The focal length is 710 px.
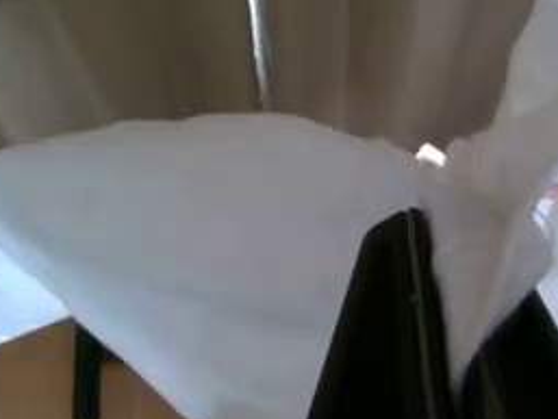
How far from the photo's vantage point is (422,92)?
3.772ft

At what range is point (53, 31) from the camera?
1.028 metres

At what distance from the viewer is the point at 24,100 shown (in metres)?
1.211

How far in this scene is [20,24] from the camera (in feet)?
3.350

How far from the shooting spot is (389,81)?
110.4 cm

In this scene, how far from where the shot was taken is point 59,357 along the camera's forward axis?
52.96 inches

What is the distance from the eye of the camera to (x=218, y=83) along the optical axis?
44.82 inches

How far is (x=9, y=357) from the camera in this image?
4.412 feet

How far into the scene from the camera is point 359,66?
1126 mm
